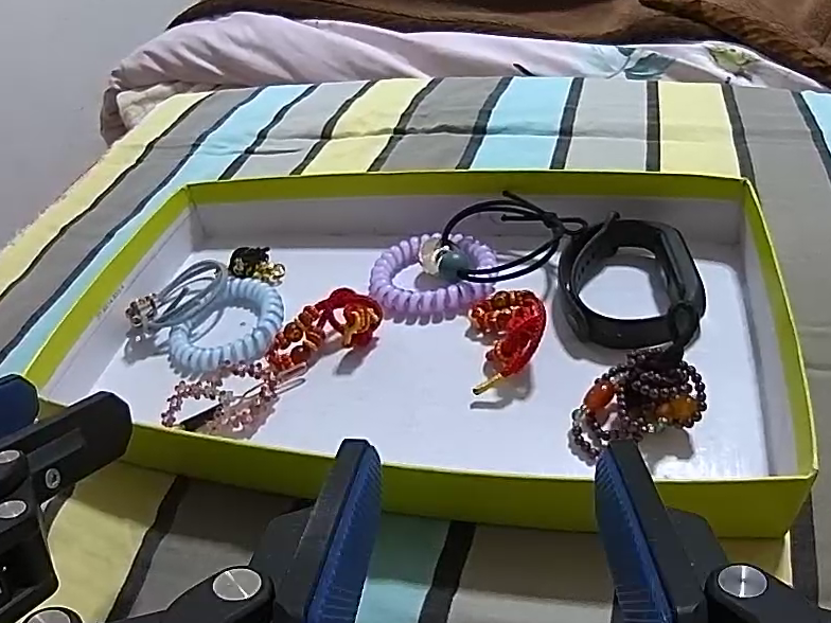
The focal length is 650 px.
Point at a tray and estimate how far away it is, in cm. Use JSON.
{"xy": [355, 390], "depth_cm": 23.5}
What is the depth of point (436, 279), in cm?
27.9
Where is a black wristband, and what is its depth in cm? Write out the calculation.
Location: (590, 247)
Edge pixels: (559, 278), (704, 287)
Size in the image = √((704 − 559)² + (287 − 278)²) = 145 px
Actual size ≈ 5.5 cm
Distance from the camera = focal length × actual size / size in the image = 650 × 5.5 / 145 = 24.7 cm
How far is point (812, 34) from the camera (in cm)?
55.2
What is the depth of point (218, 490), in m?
0.206
